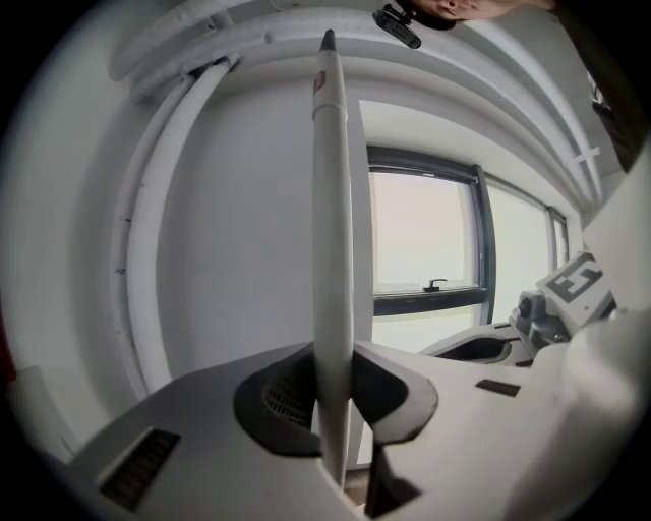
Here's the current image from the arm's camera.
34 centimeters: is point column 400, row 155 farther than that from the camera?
Yes
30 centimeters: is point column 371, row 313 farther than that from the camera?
Yes
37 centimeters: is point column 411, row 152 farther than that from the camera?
Yes
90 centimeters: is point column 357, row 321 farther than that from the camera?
No
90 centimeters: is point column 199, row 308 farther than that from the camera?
No
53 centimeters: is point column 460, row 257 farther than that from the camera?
Yes
